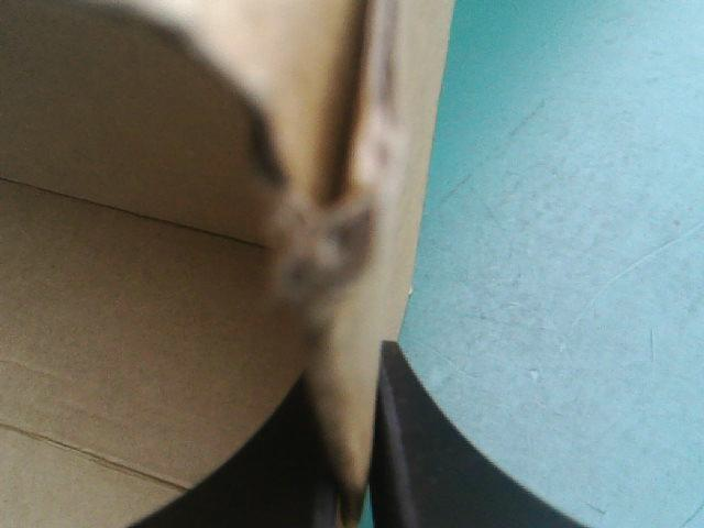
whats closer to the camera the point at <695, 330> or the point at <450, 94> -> the point at <695, 330>
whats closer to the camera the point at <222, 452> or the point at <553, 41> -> the point at <222, 452>
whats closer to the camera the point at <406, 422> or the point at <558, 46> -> the point at <406, 422>
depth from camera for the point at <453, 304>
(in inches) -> 8.7 inches
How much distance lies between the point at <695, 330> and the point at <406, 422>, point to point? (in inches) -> 6.9 inches
